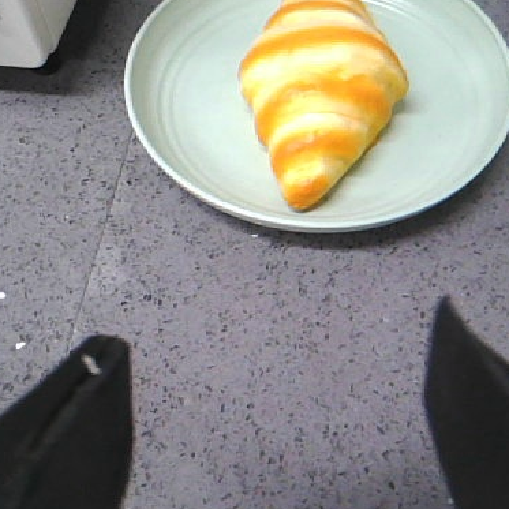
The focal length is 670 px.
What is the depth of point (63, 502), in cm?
8.5
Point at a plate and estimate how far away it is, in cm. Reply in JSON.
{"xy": [186, 104], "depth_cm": 36.0}
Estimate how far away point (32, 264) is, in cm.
31.2
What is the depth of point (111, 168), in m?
0.344
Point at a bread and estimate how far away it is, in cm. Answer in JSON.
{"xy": [320, 82], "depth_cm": 31.2}
